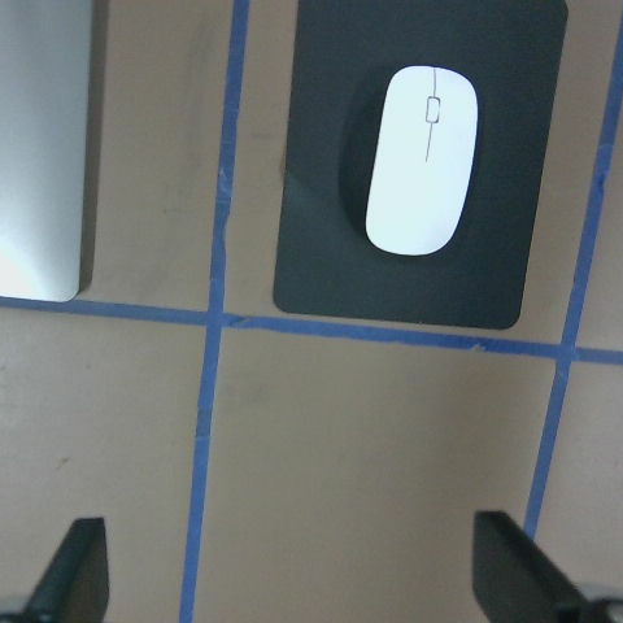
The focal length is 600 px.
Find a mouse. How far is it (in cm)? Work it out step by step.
Pixel: (425, 156)
Edges: (407, 254), (440, 68)
Apparent span = sqrt((440 - 407)^2 + (254 - 68)^2) = 189 px
Real span ≈ 11.2 cm
Depth = focal length * real span / apparent span = 600 * 11.2 / 189 = 35.6 cm
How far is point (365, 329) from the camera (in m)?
0.40
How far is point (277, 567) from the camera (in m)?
0.44
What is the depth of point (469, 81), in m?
0.37
